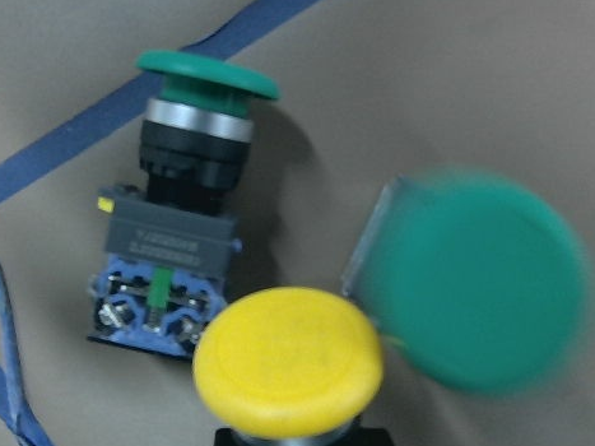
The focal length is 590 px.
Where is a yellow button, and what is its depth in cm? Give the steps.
Position in the image: (289, 362)
Opposite edges: (193, 369), (381, 356)
Apparent size = √((381 − 193)² + (369 − 356)²) = 188 px
True size ≈ 4.2 cm
Depth = focal length × true size / apparent size = 590 × 4.2 / 188 = 13.2 cm
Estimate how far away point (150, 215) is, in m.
0.150
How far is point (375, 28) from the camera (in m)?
0.176
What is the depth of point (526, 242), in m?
0.139
